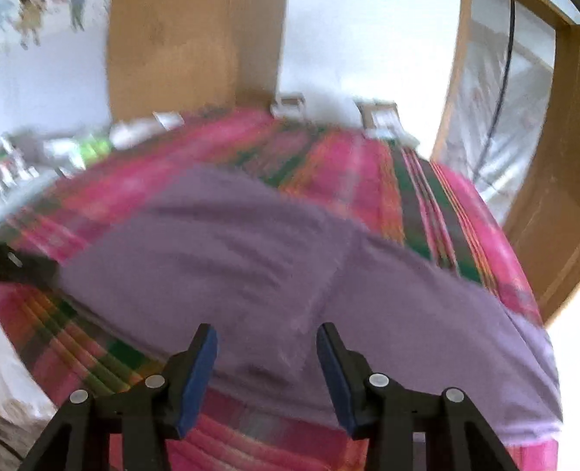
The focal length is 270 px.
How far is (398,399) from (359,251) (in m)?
0.18

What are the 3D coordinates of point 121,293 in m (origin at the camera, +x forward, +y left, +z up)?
(0.164, 0.124, -0.041)

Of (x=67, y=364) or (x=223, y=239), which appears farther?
(x=223, y=239)

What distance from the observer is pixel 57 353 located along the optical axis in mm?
122

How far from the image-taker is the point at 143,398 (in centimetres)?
5.8

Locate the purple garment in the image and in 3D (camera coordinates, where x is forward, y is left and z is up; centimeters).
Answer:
[270, 259], at (20.4, 1.5, -1.8)

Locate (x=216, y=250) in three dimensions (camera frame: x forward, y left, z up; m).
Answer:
(0.208, 0.058, -0.011)

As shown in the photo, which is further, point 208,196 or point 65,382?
point 208,196

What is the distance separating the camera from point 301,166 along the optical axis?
1.375 ft

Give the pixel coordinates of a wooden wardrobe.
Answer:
(192,34)

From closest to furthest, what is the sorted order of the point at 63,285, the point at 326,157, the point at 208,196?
the point at 63,285
the point at 208,196
the point at 326,157

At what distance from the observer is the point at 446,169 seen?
0.60m

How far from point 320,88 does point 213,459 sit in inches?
64.52

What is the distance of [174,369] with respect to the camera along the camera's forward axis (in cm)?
7.5

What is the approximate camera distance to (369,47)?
3.797 ft

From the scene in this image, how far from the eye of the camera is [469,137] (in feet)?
4.79

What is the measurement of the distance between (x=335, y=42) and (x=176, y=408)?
1646mm

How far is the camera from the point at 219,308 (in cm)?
16.8

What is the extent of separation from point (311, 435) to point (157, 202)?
25.2 centimetres
